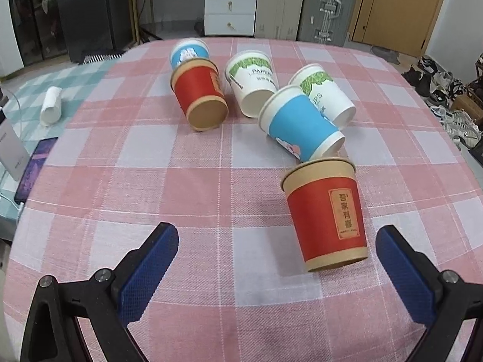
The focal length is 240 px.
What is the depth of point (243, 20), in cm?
139.2
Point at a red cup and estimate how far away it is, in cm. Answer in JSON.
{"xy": [322, 191], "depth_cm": 18.5}
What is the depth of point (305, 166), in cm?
19.8
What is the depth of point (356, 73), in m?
0.479
